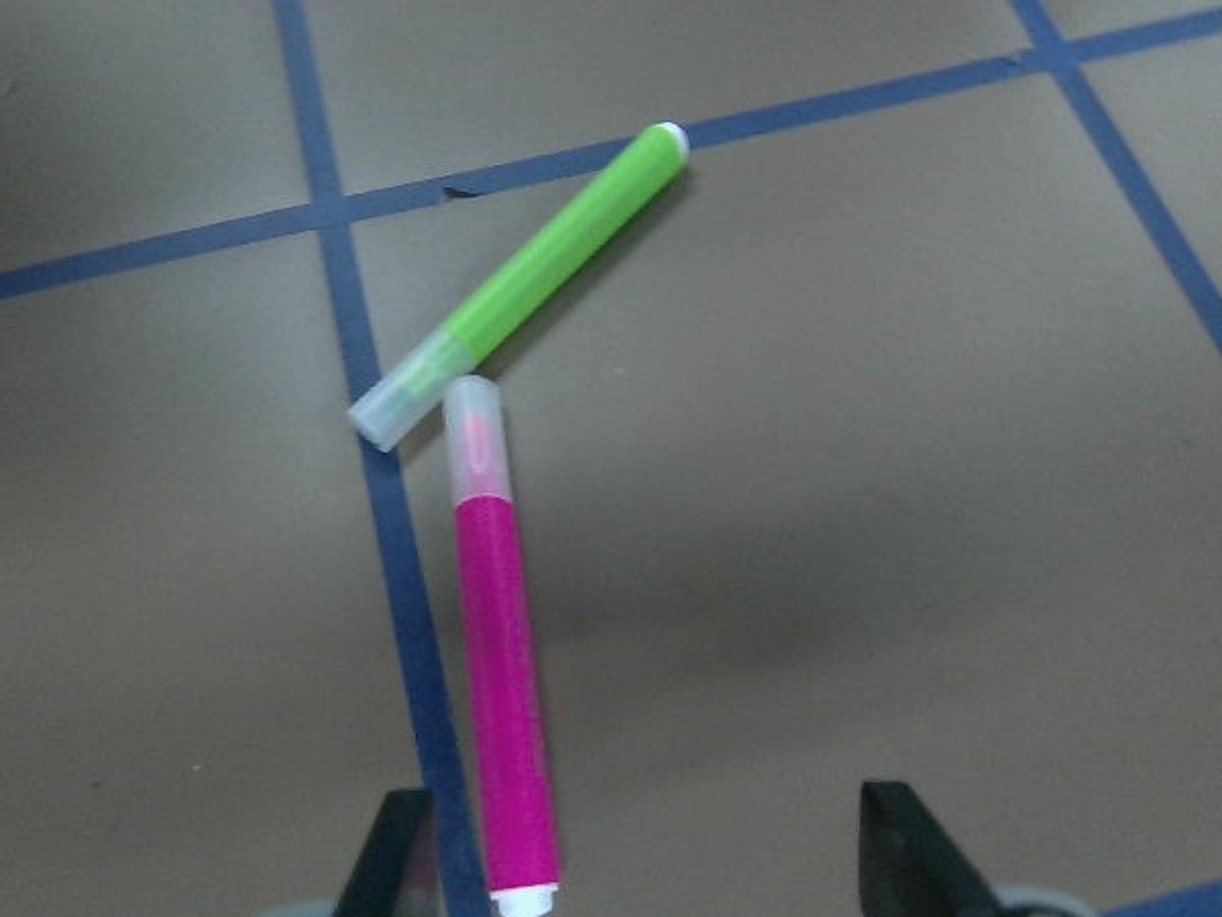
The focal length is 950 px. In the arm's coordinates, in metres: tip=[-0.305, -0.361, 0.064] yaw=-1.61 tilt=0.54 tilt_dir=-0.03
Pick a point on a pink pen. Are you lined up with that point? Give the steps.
Pink pen: at (522, 867)
Where the gripper would land: (630, 857)
Error right in the image ≈ -0.024 m
Error up in the image ≈ -0.002 m
Image right, in the arm's axes = (cos(yaw), sin(yaw)) = (cos(-1.61), sin(-1.61)) = (-0.039, -0.999)
Image up, in the arm's axes = (-sin(yaw), cos(yaw)) = (0.999, -0.039)
Move = error right × image right + error up × image up = -0.024 × (-0.039, -0.999) + (-0.002) × (0.999, -0.039) = (-0.001, 0.024) m
Goal = tip + move = (-0.305, -0.361) + (-0.001, 0.024) = (-0.306, -0.337) m
Distance to move = √((-0.001)² + 0.024²) = 0.024 m
Lined up (within 0.02 m)? 0.024 ≥ 0.02, so no
